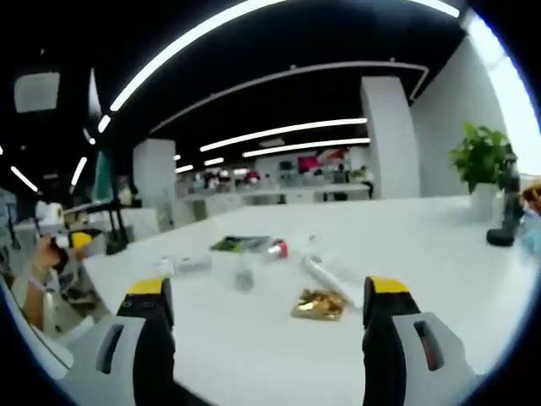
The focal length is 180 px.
The surface at (199, 213) is how far from the camera?

About 3698 millimeters.

What is the Euclidean distance between the surface at (199, 213) and the surface at (215, 342)?

Somewhere around 3825 millimeters.

Compute the depth of the surface at (417, 222) in camera coordinates.

I'd estimate 462 millimeters.

